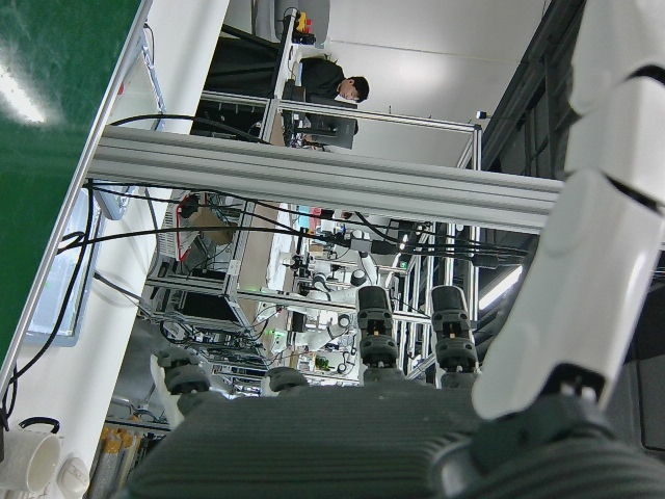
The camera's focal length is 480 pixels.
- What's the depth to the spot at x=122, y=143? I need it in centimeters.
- 57.1 cm
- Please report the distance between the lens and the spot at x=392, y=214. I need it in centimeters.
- 57.1 cm
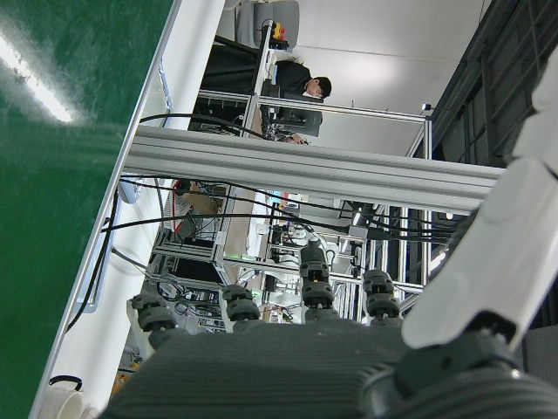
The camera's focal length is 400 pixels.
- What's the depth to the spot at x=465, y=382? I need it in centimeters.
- 7.3 cm
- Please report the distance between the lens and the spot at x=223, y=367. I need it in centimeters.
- 8.9 cm
